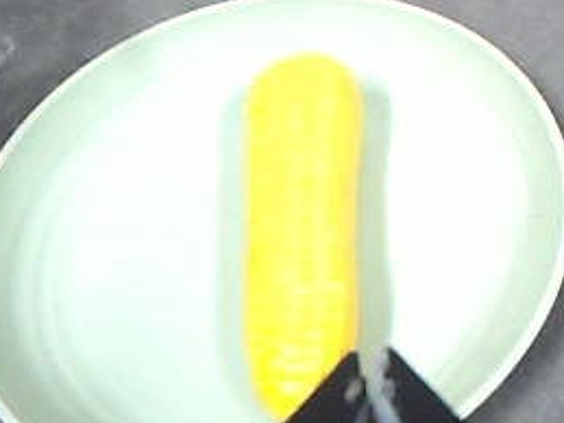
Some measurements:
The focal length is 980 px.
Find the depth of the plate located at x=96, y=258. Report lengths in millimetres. Around 349 mm
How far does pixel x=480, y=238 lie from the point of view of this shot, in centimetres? Around 32.1 cm
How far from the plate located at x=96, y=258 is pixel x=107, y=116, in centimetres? Around 5.8 cm
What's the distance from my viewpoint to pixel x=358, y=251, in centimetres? Around 33.0 cm
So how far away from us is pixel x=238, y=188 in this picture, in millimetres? Around 356 mm
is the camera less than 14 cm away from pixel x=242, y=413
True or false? False
